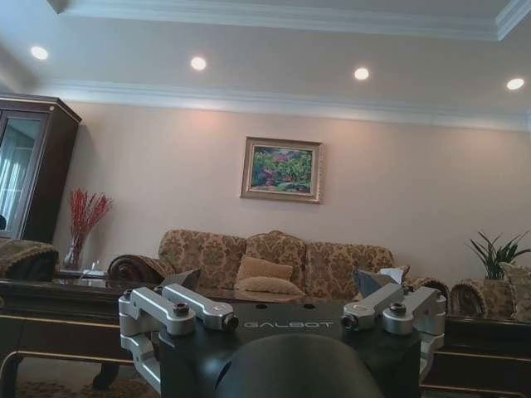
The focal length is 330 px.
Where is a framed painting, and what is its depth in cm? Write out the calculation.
Location: (283, 170)
Edge pixels: (243, 167), (321, 173)
Span in the image = √((321 - 243)² + (173 - 167)²) = 78 px
Actual span ≈ 79.1 cm
Depth = focal length · actual span / span in the image = 330 · 79.1 / 78 = 334.7 cm
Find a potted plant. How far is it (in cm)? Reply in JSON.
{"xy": [491, 256], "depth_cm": 287.1}
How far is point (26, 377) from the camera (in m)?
1.61
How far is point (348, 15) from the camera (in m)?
2.53
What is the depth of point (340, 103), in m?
3.48
